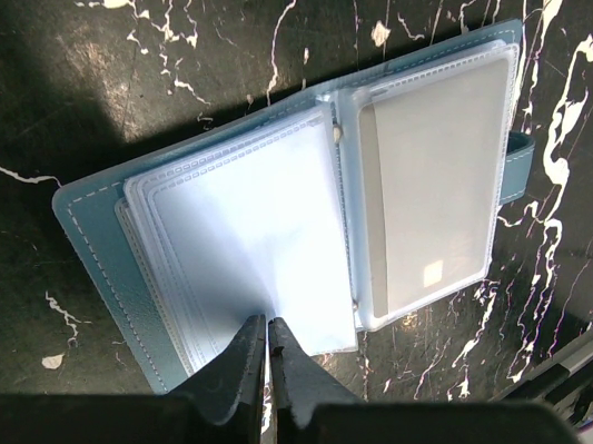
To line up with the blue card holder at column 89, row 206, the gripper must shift left.
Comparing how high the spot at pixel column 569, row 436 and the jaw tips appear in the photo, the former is lower.
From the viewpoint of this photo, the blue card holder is 4 inches away.
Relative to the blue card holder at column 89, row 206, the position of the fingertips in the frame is lower.
